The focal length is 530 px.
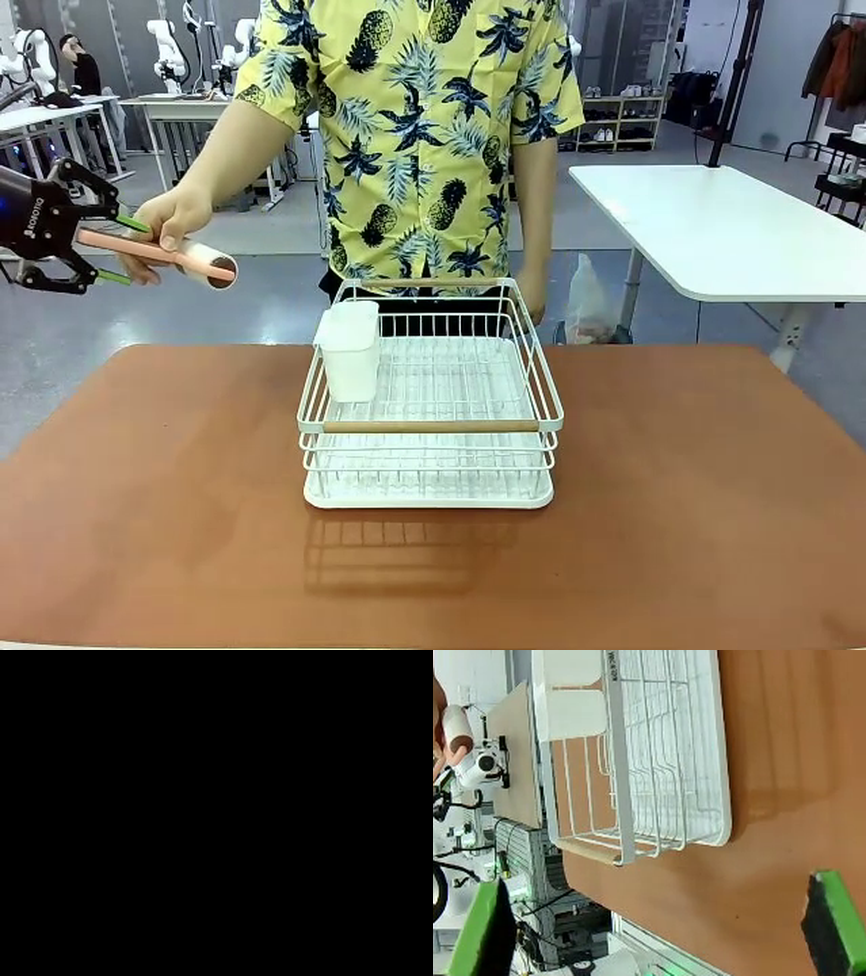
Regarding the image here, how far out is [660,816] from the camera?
0.793m

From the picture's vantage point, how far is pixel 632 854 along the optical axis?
57.1 centimetres

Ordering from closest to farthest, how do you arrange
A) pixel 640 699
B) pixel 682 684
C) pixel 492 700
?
pixel 682 684
pixel 640 699
pixel 492 700

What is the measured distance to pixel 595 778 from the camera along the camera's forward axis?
104.9 centimetres

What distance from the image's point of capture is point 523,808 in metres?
2.132

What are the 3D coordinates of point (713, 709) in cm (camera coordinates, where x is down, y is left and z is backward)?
(-11.6, -7.3, -59.3)

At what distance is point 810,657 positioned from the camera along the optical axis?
47.0cm

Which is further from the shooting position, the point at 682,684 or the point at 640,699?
the point at 640,699

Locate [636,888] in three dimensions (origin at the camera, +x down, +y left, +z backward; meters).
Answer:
(0.131, 0.022, -0.920)

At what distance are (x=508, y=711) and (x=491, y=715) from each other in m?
0.412

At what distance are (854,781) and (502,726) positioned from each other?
2.178 m

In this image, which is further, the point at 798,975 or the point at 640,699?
the point at 640,699

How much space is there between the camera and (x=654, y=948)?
1051 mm

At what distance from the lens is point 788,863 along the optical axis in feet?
1.770

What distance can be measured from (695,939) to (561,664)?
1.438 feet

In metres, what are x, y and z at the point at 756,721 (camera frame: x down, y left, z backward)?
(-0.098, -0.115, -0.562)

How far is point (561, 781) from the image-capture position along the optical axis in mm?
1282

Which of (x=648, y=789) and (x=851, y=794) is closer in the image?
(x=851, y=794)

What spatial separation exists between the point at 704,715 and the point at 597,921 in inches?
71.43

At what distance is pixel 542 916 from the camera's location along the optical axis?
6.655 feet

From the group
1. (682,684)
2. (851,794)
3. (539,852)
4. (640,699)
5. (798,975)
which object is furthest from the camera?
(539,852)

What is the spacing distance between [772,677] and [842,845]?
18.8 centimetres

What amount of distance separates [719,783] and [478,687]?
3994 millimetres
